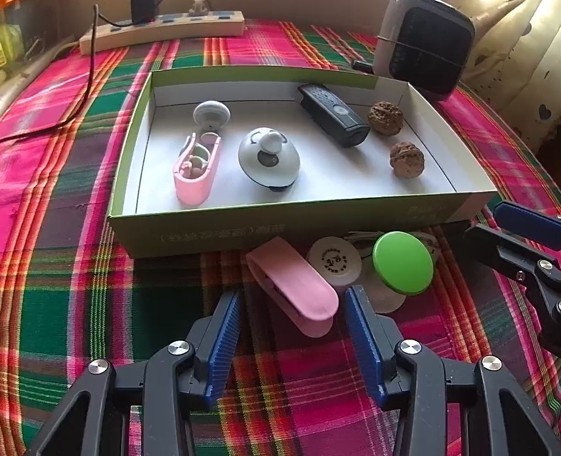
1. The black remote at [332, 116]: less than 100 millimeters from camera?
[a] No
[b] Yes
[a] No
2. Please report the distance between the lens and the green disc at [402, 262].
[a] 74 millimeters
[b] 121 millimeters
[b] 121 millimeters
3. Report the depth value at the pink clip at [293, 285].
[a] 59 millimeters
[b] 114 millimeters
[b] 114 millimeters
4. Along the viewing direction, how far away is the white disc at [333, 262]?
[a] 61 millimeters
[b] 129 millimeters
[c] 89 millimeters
[b] 129 millimeters
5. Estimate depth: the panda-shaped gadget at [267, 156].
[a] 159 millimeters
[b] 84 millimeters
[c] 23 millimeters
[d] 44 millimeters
[a] 159 millimeters
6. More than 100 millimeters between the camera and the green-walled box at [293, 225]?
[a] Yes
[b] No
[a] Yes
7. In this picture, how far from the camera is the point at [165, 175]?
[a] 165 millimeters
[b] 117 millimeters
[a] 165 millimeters
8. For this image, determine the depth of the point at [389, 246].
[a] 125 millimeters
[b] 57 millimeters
[a] 125 millimeters
